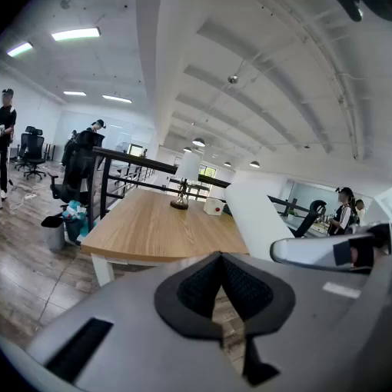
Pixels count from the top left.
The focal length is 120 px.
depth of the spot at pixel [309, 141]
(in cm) 311.4
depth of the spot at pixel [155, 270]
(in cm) 7.6
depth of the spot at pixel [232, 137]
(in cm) 541.8
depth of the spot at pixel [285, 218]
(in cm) 168.6
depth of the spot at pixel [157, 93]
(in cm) 174.3
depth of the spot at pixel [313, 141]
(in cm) 293.1
